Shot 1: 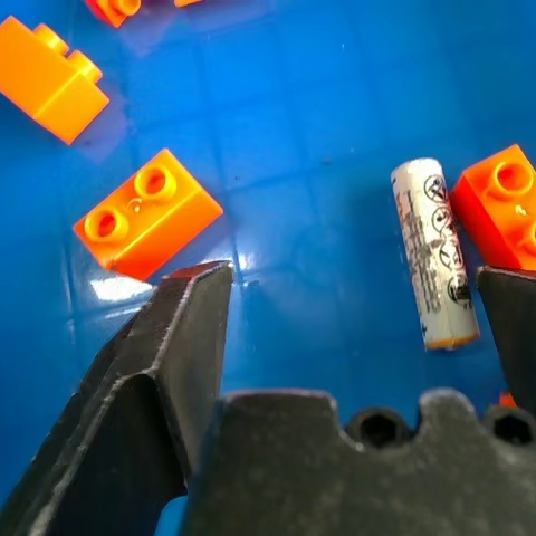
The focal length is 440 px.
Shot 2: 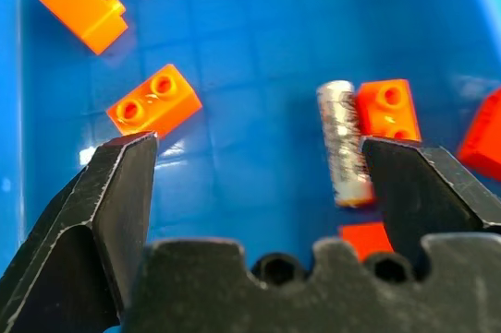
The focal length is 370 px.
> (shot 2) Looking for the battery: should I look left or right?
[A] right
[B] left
[A]
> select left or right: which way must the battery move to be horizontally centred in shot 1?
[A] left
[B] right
[A]
